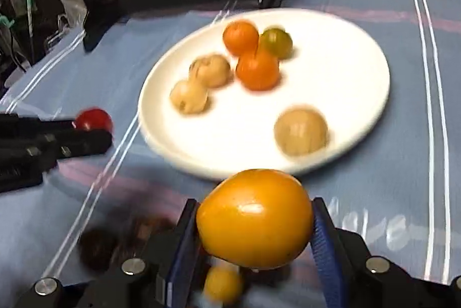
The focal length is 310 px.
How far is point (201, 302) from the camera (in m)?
0.195
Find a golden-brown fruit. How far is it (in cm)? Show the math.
Pixel: (254, 221)
Edge pixels: (196, 219), (312, 219)
Size in the image = 312 - 196 = 116 px
Actual size ≈ 3.9 cm
Distance = focal length * actual size / size in the image = 310 * 3.9 / 116 = 10.4 cm
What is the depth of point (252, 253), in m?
0.097
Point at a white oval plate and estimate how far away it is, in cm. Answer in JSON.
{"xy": [338, 72], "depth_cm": 31.8}
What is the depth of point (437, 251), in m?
0.179
